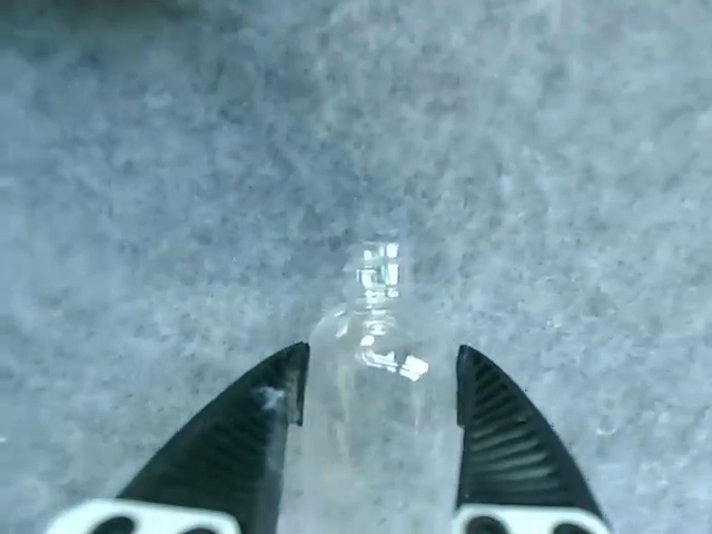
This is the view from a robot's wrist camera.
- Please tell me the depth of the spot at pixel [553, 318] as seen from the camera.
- It's about 14.8 cm away.
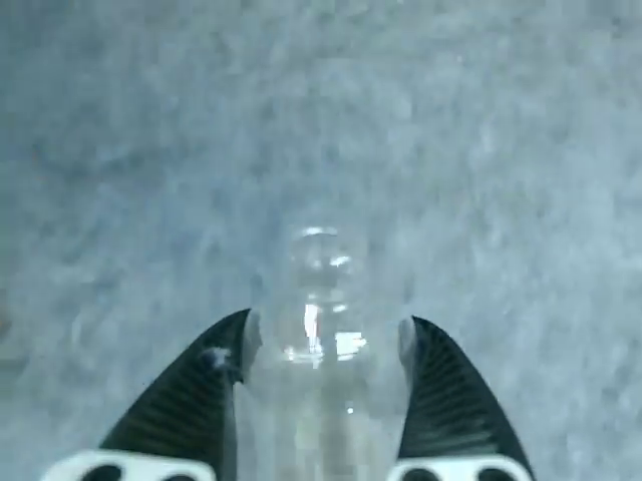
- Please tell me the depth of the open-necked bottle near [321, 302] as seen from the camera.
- It's about 13.3 cm away.
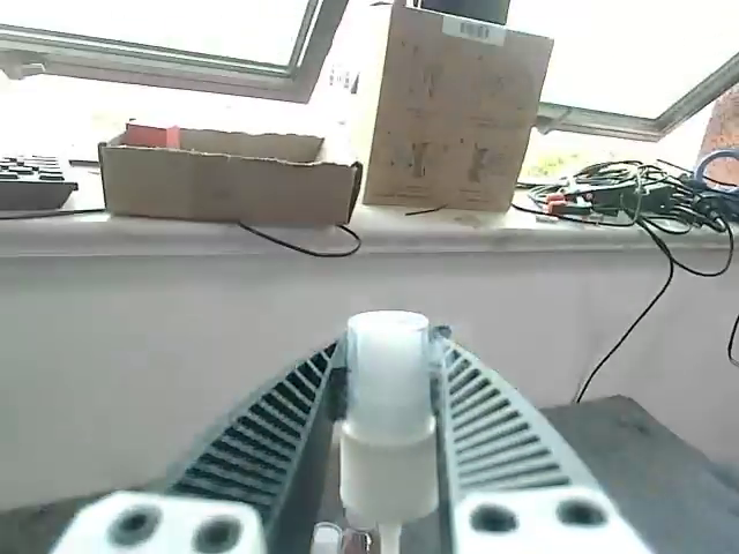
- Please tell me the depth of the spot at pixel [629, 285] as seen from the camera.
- It's about 67.2 cm away.
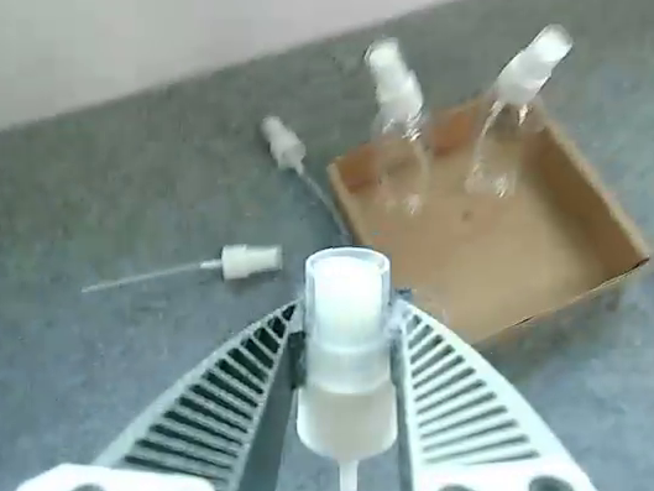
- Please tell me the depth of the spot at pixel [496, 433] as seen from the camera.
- It's about 8.8 cm away.
